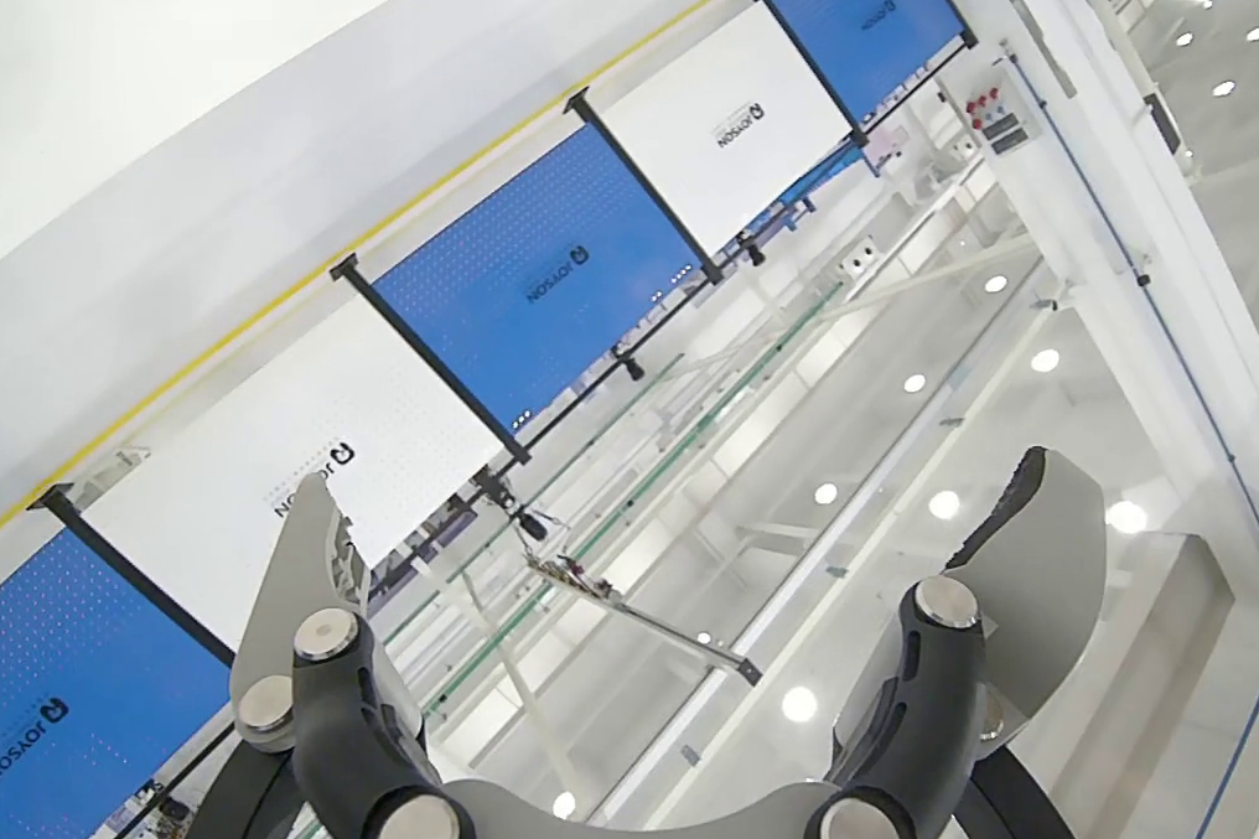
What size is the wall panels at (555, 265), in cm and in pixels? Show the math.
True size ≈ 109.7 cm
Endpoints: (442, 358), (644, 192)
Apparent size = √((644 - 442)² + (358 - 192)²) = 261 px
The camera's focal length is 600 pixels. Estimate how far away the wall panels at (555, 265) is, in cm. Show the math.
Distance = focal length · true size / apparent size = 600 · 109.7 / 261 = 252.2 cm
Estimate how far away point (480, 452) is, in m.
2.498
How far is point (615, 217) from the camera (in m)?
2.512
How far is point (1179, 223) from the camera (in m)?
2.888
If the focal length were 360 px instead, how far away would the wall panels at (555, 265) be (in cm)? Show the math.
Distance = focal length · true size / apparent size = 360 · 109.7 / 261 = 151.3 cm
